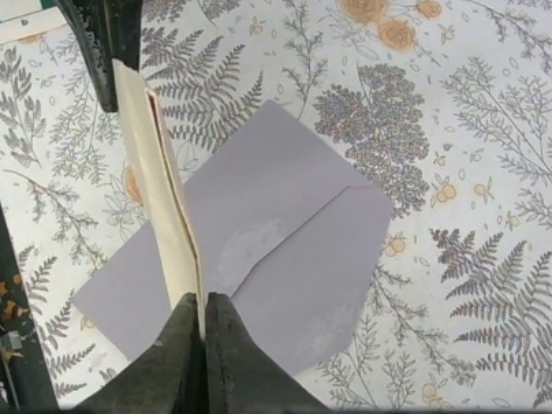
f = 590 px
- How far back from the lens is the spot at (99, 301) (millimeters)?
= 414
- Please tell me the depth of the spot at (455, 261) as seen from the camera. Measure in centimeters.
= 45.0
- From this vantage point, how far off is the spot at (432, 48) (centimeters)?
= 50.9
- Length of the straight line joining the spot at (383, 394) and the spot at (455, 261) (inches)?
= 4.4
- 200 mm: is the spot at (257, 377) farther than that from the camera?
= no
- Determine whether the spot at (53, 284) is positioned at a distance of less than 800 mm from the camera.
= yes
